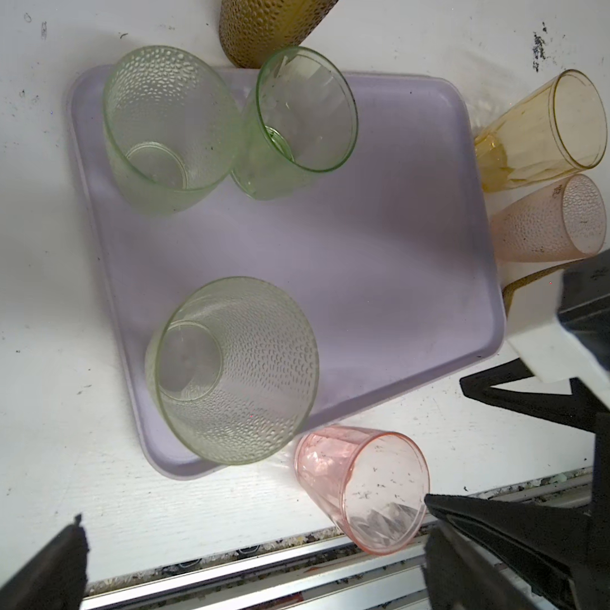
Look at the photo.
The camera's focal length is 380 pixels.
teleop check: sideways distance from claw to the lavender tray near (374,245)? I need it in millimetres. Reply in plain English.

Roughly 114 mm to the right.

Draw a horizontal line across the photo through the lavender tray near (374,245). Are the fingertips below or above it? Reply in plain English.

In the photo, the fingertips are below the lavender tray near (374,245).

